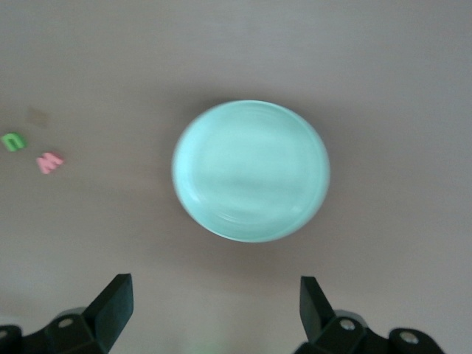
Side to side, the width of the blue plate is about 20.2 cm.
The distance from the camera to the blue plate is 38.7 cm.
